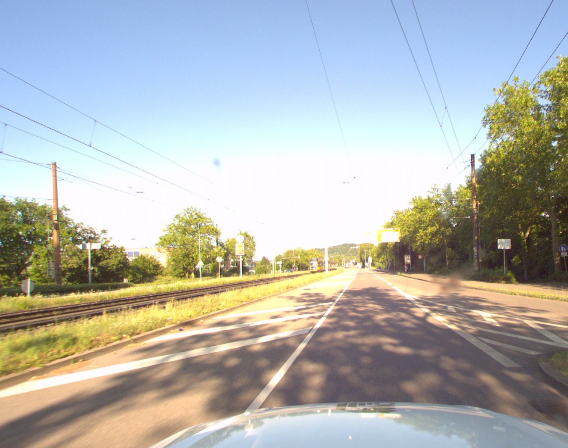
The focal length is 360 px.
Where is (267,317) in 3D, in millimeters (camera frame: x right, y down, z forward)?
(-429, 2875, 11415)

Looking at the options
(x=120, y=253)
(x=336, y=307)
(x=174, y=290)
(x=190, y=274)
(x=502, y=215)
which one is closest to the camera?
(x=336, y=307)

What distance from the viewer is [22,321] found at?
13159 mm

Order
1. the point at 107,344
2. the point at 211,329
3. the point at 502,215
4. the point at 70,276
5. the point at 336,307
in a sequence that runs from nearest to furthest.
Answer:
the point at 107,344, the point at 211,329, the point at 336,307, the point at 502,215, the point at 70,276

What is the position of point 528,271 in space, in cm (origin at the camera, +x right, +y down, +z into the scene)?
(2724, 498, 3554)

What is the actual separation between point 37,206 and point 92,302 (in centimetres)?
4450

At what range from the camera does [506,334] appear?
692 cm

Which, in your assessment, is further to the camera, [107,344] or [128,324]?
[128,324]

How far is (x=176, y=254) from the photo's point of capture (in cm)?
7016

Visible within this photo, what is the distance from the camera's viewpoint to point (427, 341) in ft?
21.6

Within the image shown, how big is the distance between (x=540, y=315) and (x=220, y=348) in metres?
9.26

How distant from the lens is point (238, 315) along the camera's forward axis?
39.3 ft

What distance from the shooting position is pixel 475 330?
24.5 ft

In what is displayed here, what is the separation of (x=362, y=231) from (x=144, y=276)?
132ft

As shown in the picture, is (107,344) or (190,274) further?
(190,274)

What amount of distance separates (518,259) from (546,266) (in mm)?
10909

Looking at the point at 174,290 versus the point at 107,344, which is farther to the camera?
the point at 174,290

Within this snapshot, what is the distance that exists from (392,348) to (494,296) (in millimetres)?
12435

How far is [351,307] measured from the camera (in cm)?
1320

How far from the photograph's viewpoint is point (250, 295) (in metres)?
16.5

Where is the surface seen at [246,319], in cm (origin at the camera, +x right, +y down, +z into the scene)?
(-101, 280, 1089)

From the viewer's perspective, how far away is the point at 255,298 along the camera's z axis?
16536 millimetres

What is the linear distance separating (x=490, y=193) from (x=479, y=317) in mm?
29316
